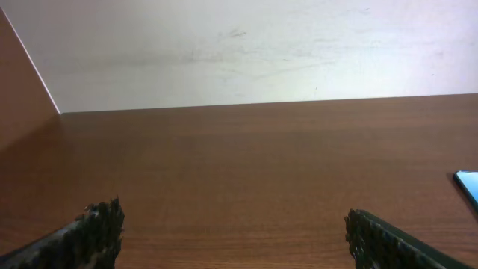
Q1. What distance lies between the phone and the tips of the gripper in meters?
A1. 0.39 meters

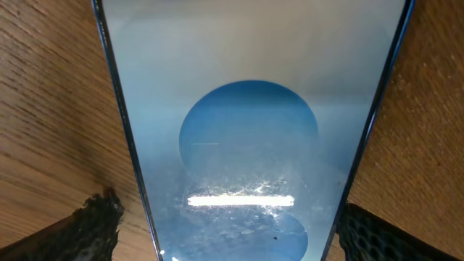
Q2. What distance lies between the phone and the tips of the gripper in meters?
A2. 0.06 meters

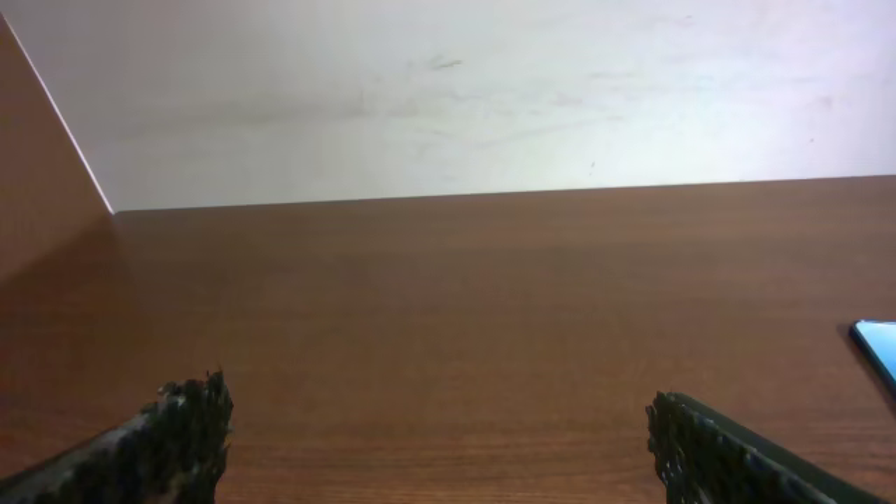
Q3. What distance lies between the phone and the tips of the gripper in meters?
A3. 0.39 meters

